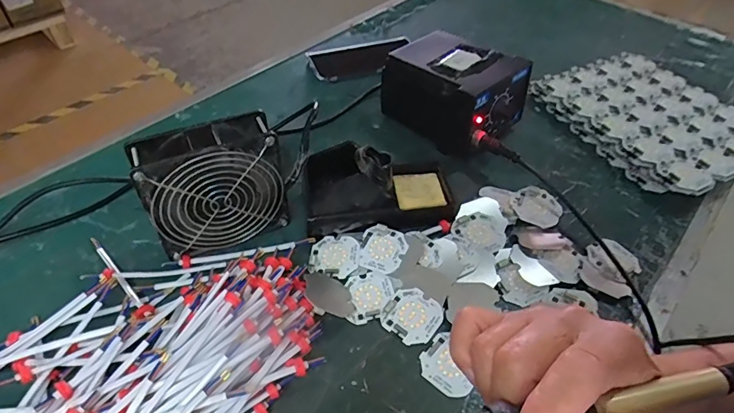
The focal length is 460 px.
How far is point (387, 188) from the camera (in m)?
0.426
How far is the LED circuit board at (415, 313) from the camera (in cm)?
40.1
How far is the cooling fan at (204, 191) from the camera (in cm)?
42.2
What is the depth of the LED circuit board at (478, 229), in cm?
46.4
